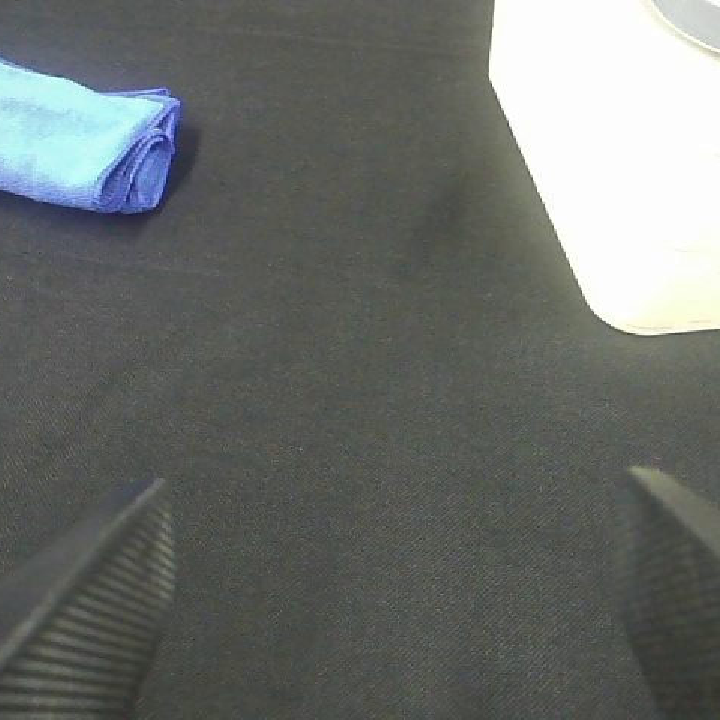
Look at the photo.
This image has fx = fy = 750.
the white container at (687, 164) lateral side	right
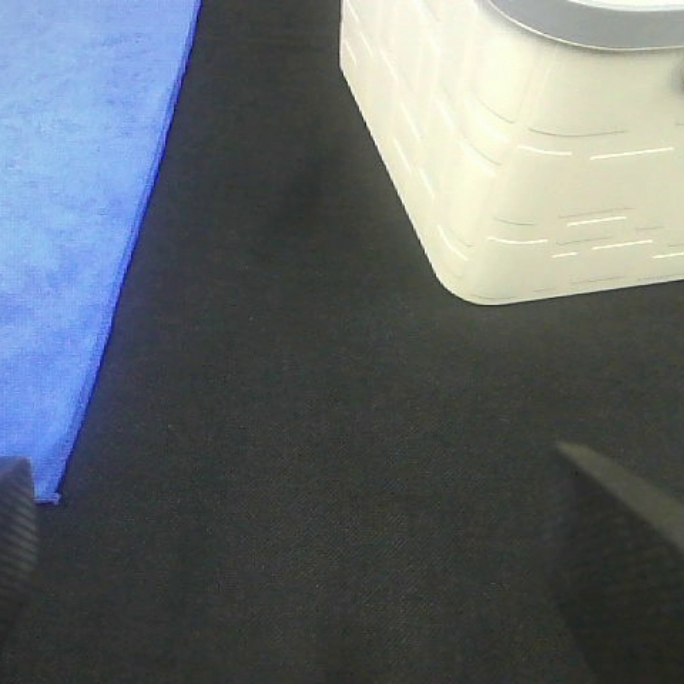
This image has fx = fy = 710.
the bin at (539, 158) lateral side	right
